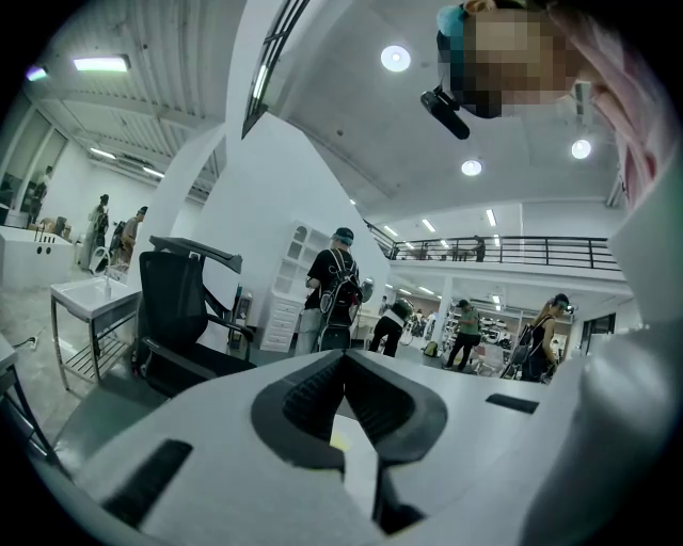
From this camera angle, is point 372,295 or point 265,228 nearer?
point 265,228

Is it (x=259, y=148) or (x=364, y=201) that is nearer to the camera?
(x=259, y=148)

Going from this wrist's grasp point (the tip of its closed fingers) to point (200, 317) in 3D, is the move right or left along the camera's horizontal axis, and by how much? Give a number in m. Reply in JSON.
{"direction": "left", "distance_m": 0.845}

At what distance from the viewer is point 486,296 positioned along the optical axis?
15.362 feet

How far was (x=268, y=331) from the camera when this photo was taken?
74.03 inches

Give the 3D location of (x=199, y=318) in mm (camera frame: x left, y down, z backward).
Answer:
(838, 277, -741)

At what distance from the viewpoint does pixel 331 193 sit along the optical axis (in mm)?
2877

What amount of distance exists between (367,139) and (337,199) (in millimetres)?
3567

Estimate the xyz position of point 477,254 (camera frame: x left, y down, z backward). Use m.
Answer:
(-4.464, -0.563, -4.321)

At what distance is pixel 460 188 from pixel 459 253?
243.5 cm

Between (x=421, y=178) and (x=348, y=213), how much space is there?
4.243 metres

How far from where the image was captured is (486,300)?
15.366ft

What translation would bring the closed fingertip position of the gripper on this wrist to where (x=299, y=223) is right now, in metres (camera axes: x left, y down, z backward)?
(0.656, -0.796, -2.262)

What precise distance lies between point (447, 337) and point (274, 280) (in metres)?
4.852

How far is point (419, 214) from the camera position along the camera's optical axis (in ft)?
21.620

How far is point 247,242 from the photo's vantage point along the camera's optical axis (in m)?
2.146

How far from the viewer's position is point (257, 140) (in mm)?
2025

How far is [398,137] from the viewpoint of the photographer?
4.018 meters

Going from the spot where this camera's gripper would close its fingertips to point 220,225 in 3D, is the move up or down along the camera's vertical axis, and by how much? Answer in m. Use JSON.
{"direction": "up", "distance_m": 0.707}

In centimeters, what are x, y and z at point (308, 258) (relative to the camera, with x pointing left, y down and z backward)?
(51.8, -20.6, -252.4)

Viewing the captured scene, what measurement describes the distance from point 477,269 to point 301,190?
4.781 m

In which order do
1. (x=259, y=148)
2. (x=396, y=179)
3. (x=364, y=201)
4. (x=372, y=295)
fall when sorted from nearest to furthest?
(x=259, y=148), (x=372, y=295), (x=396, y=179), (x=364, y=201)

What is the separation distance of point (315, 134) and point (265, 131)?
3.838 m

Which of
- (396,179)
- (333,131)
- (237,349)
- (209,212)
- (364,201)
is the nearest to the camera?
(237,349)

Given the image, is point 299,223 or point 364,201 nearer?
point 299,223

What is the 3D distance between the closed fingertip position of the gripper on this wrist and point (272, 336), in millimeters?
2166

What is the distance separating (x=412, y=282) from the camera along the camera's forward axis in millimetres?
5938
